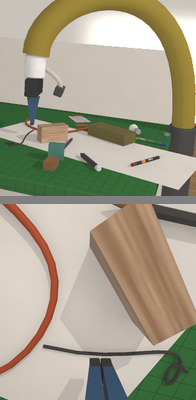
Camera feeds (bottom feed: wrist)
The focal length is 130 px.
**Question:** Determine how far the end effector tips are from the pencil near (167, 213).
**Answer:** Around 12.0cm

